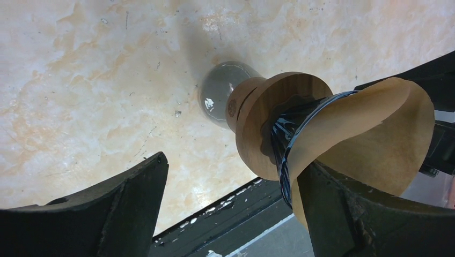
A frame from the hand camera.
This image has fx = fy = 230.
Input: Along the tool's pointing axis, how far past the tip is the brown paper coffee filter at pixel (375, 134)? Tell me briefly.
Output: 1.7 centimetres.
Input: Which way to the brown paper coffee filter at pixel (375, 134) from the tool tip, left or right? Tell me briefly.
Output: For the brown paper coffee filter at pixel (375, 134), it's right.
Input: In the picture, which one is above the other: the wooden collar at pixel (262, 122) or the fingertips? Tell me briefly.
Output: In the picture, the wooden collar at pixel (262, 122) is above the fingertips.
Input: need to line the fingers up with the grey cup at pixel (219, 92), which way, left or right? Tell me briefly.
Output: left
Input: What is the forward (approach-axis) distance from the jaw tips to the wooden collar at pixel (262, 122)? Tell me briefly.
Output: The wooden collar at pixel (262, 122): 4.2 centimetres.
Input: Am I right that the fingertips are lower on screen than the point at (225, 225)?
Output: No.
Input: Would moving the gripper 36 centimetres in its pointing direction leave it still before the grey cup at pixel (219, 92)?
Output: No.
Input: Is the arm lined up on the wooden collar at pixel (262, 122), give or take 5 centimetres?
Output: Yes.
